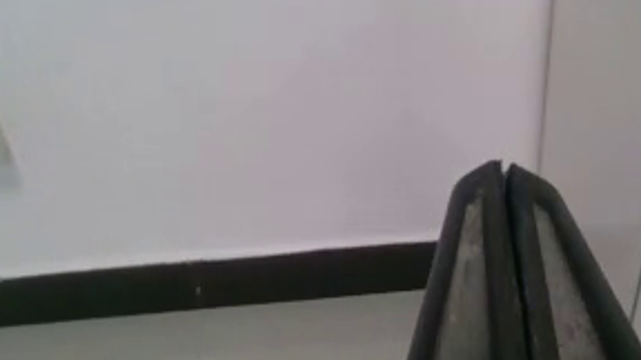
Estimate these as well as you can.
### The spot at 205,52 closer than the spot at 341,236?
yes

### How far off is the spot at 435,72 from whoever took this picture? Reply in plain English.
Around 0.595 meters.

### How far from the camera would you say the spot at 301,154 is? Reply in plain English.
Somewhere near 0.636 meters.

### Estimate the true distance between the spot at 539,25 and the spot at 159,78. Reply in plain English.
0.305 meters or so.

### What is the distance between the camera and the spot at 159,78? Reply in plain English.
About 0.601 meters.

